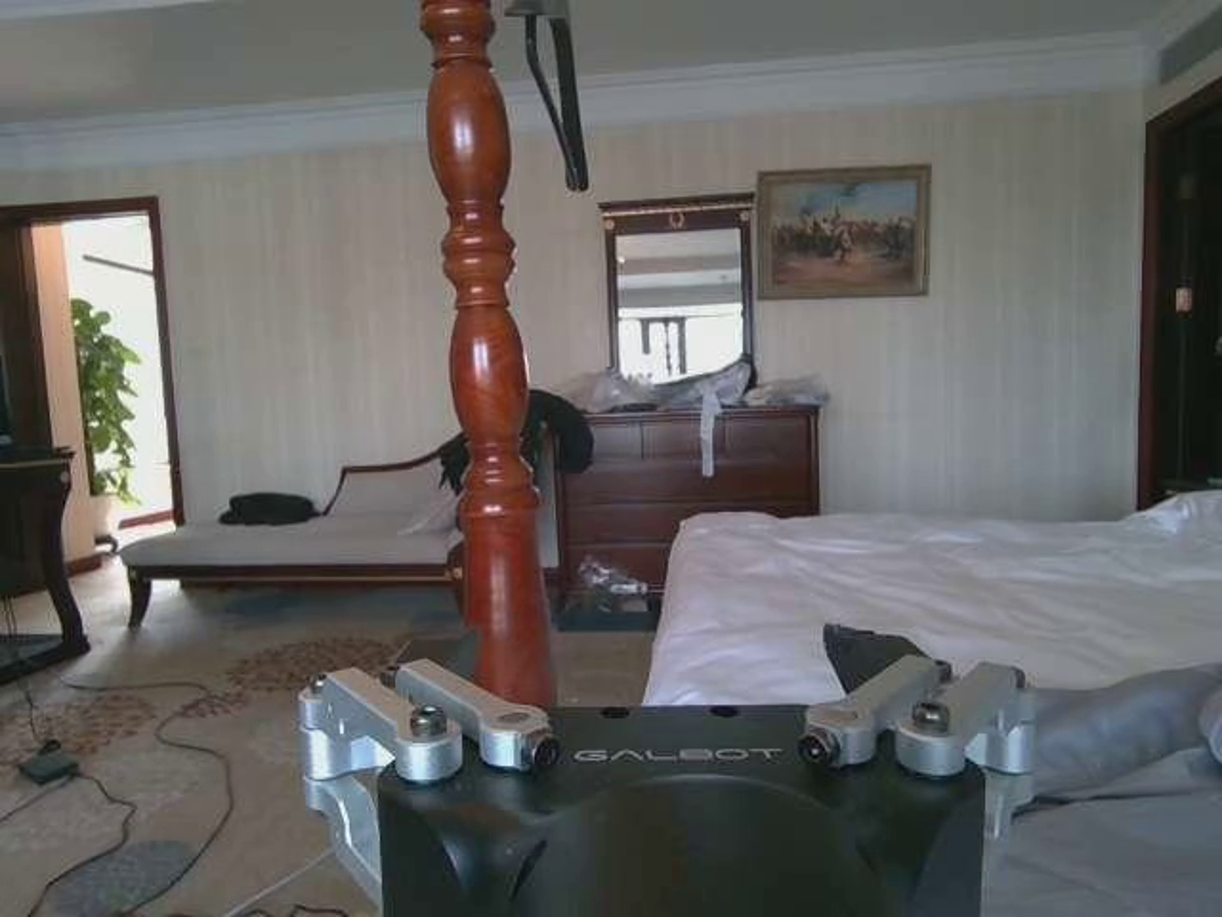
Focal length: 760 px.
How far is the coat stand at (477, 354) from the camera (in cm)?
74.9
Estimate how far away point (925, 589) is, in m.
1.13
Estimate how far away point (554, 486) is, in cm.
340.6
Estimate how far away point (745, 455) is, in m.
3.30
